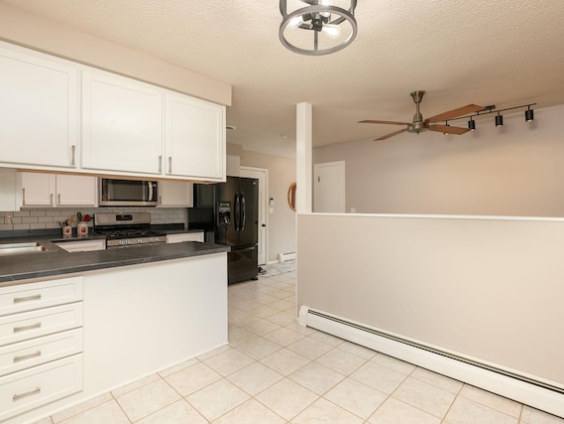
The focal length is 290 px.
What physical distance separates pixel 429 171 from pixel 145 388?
14.7 ft

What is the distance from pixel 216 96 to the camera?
2799 mm

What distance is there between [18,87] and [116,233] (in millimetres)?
2369

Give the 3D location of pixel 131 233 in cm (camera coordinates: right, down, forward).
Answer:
(-205, 30, 391)

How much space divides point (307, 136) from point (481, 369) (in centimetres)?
268

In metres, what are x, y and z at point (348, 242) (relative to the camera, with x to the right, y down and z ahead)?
(0.68, 0.32, 3.01)

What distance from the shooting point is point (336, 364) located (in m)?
2.43

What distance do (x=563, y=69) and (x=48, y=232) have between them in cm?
568

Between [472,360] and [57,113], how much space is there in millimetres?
3490

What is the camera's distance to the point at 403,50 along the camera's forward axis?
7.48 feet

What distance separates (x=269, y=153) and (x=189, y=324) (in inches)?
179

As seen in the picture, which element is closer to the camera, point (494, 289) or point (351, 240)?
point (494, 289)

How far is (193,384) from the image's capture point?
6.87ft

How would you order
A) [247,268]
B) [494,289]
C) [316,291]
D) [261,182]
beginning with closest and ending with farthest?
[494,289], [316,291], [247,268], [261,182]

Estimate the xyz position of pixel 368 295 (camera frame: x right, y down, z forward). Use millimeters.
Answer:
(833, 809, 2846)

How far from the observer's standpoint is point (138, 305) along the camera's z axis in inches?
83.3

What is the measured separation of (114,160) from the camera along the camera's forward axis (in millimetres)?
2245

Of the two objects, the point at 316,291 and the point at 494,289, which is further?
the point at 316,291

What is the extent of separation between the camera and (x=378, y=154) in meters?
5.13

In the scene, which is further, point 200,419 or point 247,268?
point 247,268

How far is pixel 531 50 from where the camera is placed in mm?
2270

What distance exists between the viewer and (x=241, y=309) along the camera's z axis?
3.67m

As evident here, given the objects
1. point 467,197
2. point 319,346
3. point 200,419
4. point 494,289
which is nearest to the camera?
point 200,419
